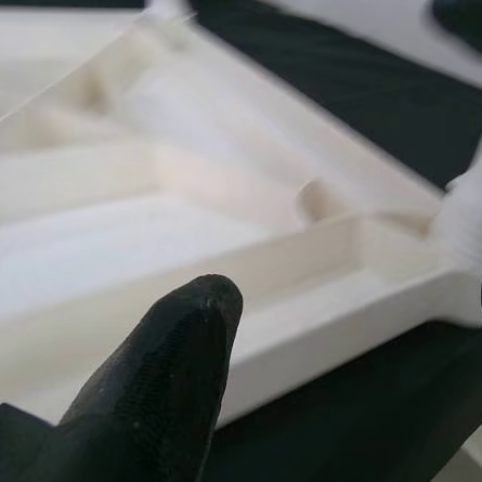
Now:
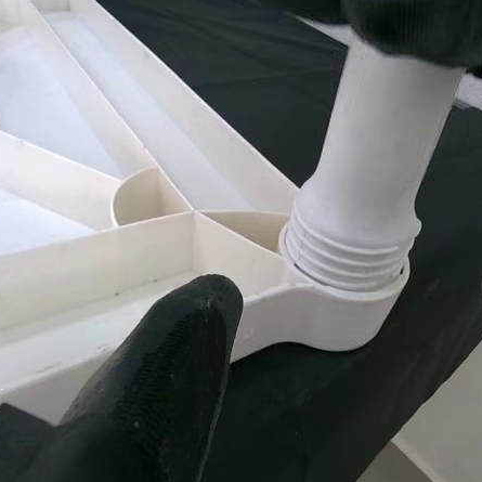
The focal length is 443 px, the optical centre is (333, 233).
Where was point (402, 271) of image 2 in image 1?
out of view
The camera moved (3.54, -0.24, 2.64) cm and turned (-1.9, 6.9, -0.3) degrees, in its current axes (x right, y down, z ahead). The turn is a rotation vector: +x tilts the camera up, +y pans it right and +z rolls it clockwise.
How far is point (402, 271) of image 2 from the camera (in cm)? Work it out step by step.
Match in image 1: out of view, so can't triangulate
Estimated depth ≈ 22.1 cm
